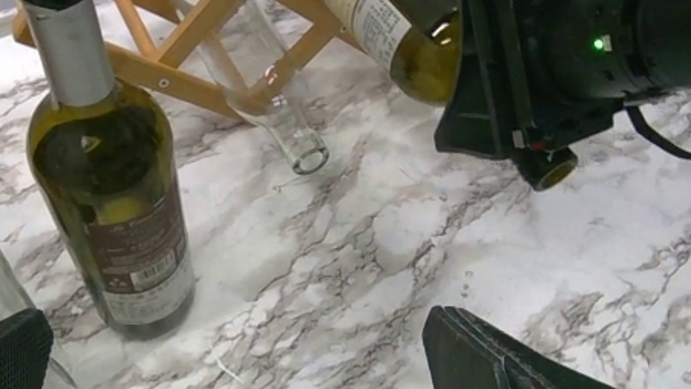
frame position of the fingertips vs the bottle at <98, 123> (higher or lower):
lower
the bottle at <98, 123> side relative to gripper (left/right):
left
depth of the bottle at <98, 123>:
30.5 centimetres
